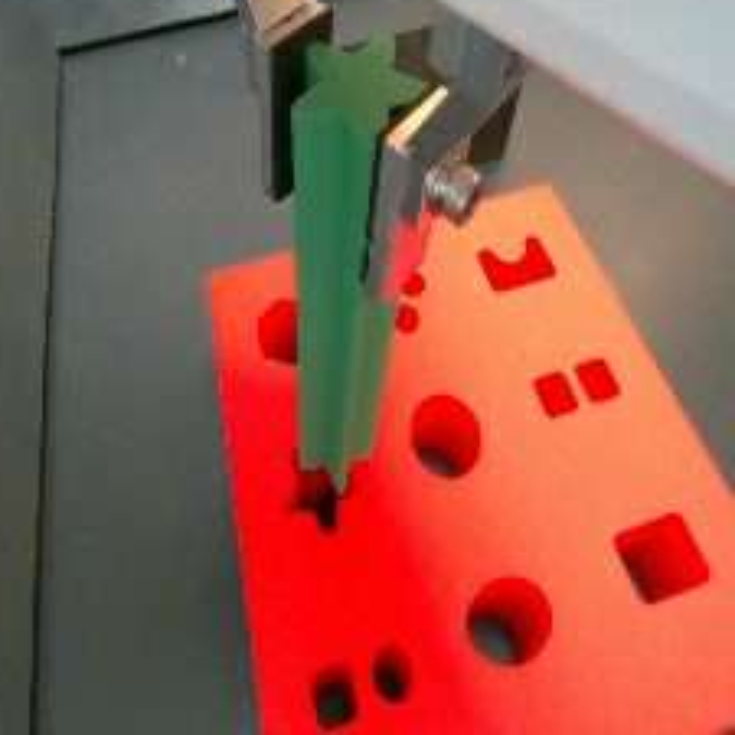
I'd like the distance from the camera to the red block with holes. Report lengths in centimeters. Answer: About 23.1 cm.
